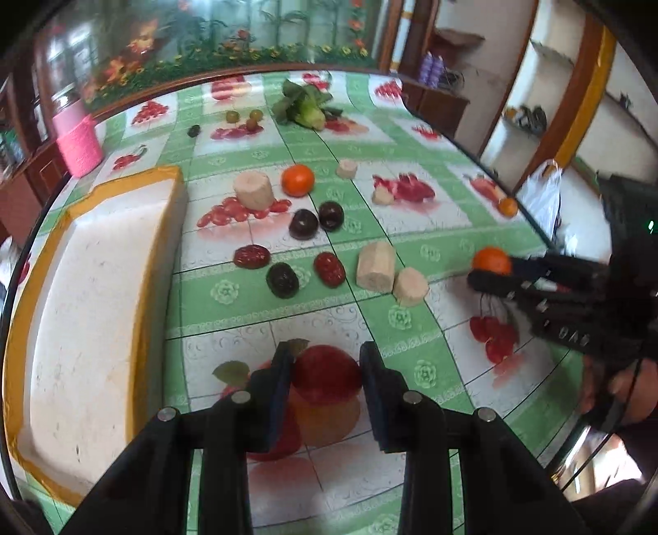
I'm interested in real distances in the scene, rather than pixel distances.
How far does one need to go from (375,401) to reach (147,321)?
132 millimetres

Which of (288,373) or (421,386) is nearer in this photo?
(288,373)

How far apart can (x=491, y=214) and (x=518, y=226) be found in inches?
2.23

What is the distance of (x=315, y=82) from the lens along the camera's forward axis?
1.440 ft

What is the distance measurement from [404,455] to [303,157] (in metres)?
0.337

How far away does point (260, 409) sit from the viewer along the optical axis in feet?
0.251

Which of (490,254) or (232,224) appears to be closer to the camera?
(490,254)

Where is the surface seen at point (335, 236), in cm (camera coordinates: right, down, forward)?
(1.0, -4.3, 23.1)

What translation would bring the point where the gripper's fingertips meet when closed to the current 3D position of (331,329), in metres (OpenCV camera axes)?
(0.005, -0.002, 0.049)

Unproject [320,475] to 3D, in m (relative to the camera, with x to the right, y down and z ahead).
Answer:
(-0.002, 0.118, 0.123)

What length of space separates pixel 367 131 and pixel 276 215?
0.921 feet

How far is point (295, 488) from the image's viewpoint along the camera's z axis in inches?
4.60

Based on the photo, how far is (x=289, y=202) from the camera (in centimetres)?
24.9

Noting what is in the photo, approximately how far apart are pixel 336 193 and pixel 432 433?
0.252 meters

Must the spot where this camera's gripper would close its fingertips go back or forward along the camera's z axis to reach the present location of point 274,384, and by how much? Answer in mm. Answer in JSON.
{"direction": "back", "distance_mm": 42}

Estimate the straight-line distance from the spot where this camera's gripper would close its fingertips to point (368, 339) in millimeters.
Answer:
58

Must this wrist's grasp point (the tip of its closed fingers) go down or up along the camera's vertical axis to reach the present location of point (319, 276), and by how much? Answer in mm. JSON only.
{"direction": "up", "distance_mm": 40}

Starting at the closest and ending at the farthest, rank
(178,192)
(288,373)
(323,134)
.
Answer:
(288,373) < (178,192) < (323,134)

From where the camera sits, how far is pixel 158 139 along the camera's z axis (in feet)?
1.071

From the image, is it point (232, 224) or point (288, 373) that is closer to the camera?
point (288, 373)

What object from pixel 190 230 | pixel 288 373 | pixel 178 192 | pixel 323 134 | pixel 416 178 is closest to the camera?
pixel 288 373

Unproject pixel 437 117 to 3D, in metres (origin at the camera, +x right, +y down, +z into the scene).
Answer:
(0.686, -1.014, 1.187)

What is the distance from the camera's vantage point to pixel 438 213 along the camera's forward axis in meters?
0.274

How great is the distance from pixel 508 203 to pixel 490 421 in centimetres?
35.6

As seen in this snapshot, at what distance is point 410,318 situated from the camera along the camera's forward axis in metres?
0.192

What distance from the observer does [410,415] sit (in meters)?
0.073

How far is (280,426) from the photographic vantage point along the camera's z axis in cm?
8.2
